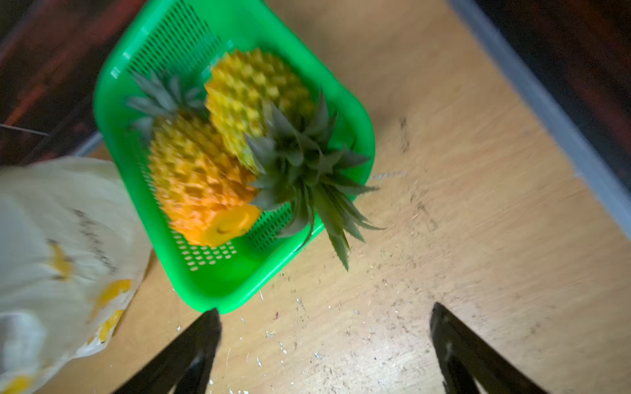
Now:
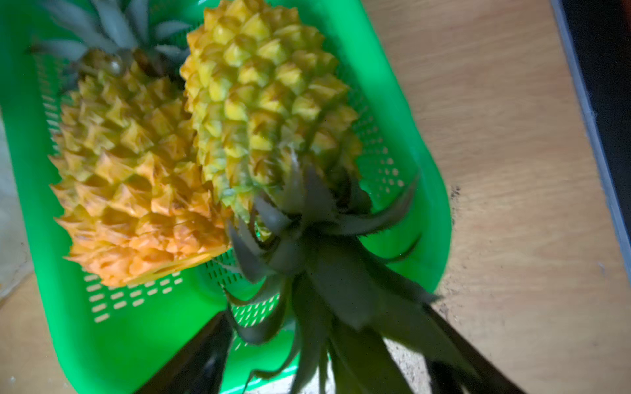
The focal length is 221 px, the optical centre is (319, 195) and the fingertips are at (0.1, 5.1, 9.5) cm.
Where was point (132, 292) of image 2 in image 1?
[207, 256]
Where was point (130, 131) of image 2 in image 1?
[187, 145]
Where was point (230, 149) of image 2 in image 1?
[240, 124]
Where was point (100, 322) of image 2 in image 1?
[193, 270]
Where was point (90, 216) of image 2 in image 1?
[178, 194]
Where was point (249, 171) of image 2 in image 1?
[251, 131]
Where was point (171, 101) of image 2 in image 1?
[203, 128]
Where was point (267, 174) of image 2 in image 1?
[259, 127]
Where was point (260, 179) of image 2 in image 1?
[257, 131]
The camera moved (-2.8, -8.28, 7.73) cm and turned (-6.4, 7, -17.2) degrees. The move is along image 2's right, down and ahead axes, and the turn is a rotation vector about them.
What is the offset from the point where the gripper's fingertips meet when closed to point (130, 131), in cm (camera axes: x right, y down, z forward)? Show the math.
Match in image 1: (187, 145)
Lens distortion: small
Without the rotation = (187, 145) rotated by (6.4, -7, 17.2) degrees = (169, 66)
Disparity in y = 66 - 131 = -65 px
Pixels from centre = 66 - 195 = -129 px
Depth = (focal length * move down - pixels from centre * move ahead) / disparity = (221 * (-8.28) - (-129) * 7.73) / (-65) = (-1829.88 - (-997.17)) / (-65) = -832.71 / (-65) = 12.8 cm
Right of the camera ≈ -11.0 cm
Down from the camera ≈ -3.5 cm
Offset = (right, down, depth) - fingertips = (-11.0, -3.5, 12.8) - (0.1, 5.1, 9.5) = (-11.1, -8.6, 3.3) cm
Between the fingers? no
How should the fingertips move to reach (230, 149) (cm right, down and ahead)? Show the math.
Match in image 1: (240, 124)
Lens distortion: small, but non-square pixels can throw off triangulation
Depth by eye ≈ 9.8 cm
Right of the camera ≈ -4.0 cm
Down from the camera ≈ -1.9 cm
Offset = (right, down, depth) - fingertips = (-4.0, -1.9, 9.8) - (0.1, 5.1, 9.5) = (-4.1, -7.0, 0.3) cm
Between the fingers? no
